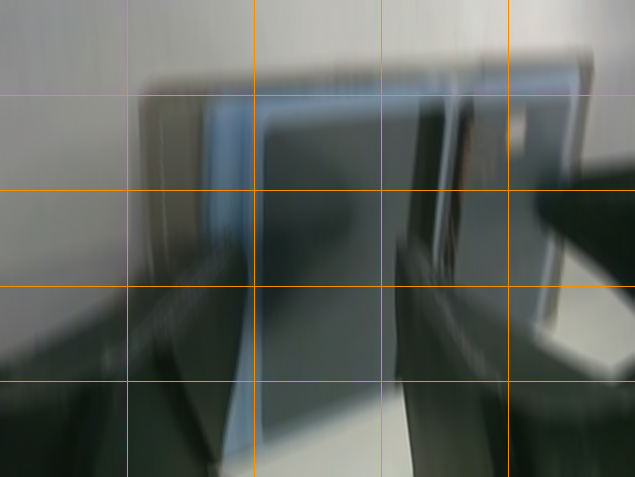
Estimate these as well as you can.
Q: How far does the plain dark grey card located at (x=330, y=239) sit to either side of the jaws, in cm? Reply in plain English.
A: Something like 0.3 centimeters right.
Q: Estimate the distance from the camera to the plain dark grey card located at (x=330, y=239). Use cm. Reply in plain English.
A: It's roughly 16.2 centimeters from the lens.
